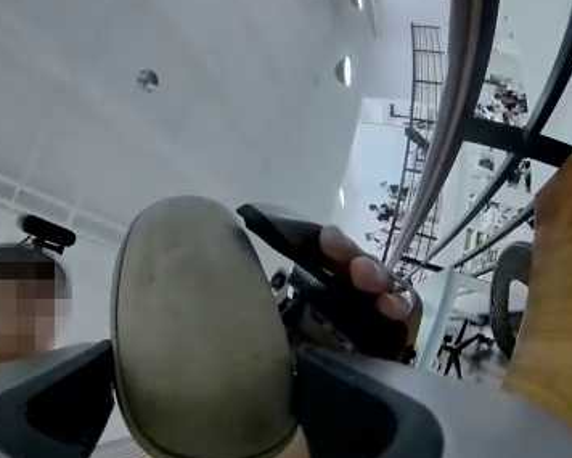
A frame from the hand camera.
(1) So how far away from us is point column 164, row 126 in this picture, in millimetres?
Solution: 2442 mm from the camera.
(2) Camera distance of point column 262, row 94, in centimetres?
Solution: Depth: 378.7 cm.
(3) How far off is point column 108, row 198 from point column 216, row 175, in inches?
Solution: That's roughly 67.5 in.
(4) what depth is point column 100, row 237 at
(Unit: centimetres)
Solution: About 192.1 cm from the camera.
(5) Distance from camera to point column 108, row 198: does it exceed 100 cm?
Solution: yep
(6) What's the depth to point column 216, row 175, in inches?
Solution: The camera is 136.1 in from point column 216, row 175.
